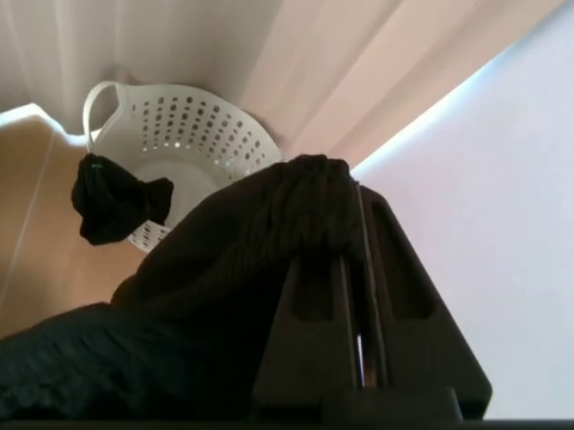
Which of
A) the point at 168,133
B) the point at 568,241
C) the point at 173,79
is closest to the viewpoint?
the point at 568,241

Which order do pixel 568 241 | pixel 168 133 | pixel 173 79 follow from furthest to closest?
pixel 168 133 → pixel 173 79 → pixel 568 241

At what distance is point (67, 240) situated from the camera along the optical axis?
1066mm

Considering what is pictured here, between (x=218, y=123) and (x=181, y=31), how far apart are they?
31.5 cm

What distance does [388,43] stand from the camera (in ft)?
2.418

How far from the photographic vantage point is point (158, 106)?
3.272 ft

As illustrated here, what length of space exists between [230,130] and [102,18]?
0.391 m

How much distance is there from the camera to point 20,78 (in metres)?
1.018

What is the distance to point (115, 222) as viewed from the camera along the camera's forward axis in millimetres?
802

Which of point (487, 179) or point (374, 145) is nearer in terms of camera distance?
point (487, 179)

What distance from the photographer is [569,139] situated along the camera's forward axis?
60.0cm

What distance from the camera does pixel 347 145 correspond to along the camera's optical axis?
3.613 ft

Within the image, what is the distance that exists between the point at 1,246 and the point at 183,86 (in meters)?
0.595

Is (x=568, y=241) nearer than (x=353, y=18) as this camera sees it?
Yes

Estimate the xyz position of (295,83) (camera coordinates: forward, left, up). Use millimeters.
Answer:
(888, -21, 300)

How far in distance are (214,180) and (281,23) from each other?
60.0cm

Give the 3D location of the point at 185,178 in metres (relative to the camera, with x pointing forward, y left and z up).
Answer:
(1.215, 0.304, 0.111)

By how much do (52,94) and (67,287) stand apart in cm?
48.3

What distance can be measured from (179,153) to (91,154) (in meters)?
0.416

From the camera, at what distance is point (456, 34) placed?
71.4 cm

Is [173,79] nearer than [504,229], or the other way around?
[504,229]

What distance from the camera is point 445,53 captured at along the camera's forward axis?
29.70 inches

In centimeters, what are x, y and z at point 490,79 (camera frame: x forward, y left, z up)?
(76.2, -41.4, 27.6)
